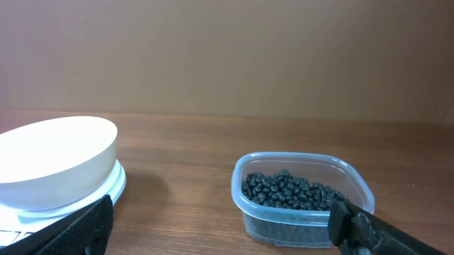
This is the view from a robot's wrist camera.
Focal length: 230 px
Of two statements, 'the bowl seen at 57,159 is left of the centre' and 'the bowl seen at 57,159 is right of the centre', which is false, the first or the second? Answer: The second
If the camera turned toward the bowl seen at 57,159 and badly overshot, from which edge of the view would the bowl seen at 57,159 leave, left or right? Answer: Right
